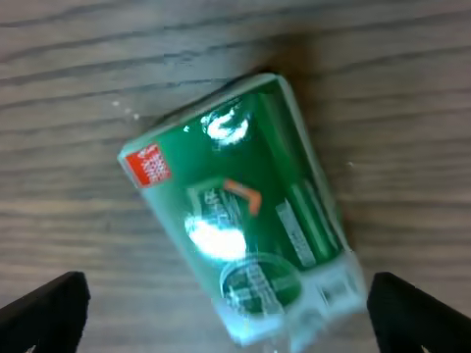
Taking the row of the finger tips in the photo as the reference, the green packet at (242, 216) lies above it.
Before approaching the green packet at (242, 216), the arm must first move 0.2 inches right and 0.8 inches up.
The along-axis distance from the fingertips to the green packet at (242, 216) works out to 0.4 inches.
